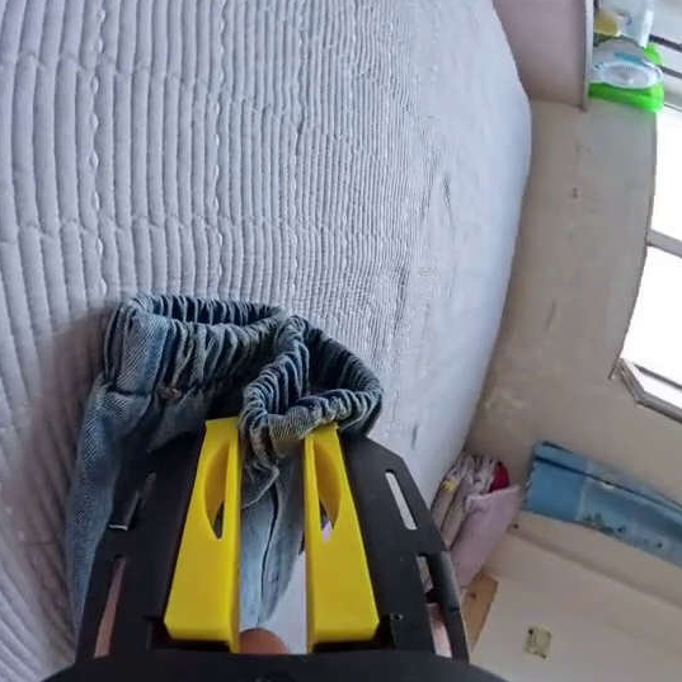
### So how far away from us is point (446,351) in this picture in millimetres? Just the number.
942

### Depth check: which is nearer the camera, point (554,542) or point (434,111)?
point (434,111)

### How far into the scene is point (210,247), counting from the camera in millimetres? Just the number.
238

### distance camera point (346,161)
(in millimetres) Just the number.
356

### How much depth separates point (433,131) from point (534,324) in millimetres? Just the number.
1347

